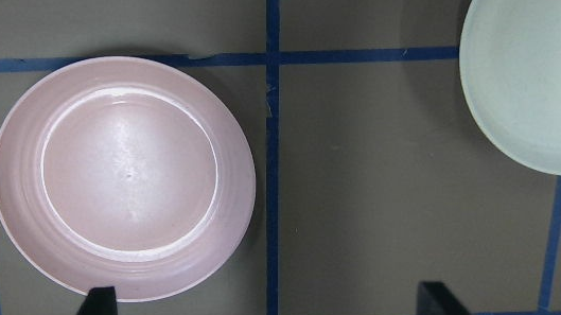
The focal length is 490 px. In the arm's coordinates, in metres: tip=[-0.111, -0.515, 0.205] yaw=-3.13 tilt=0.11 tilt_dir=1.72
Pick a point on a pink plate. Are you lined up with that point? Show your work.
Pink plate: at (124, 176)
Where the gripper would land: (238, 125)
Error right in the picture ~ -0.093 m
Error up in the picture ~ -0.041 m
Picture right, in the arm's axes = (cos(yaw), sin(yaw)) = (cos(-3.13), sin(-3.13)) = (-1.000, -0.012)
Picture up, in the arm's axes = (-sin(yaw), cos(yaw)) = (0.012, -1.000)
Move = error right * picture right + error up * picture up = -0.093 * (-1.000, -0.012) + (-0.041) * (0.012, -1.000) = (0.093, 0.042) m
New position = tip + move = (-0.111, -0.515) + (0.093, 0.042) = (-0.018, -0.473) m
Distance to move = sqrt(0.093**2 + 0.042**2) = 0.102 m
Lined up (within 0.02 m)? 0.102 >= 0.02, so no
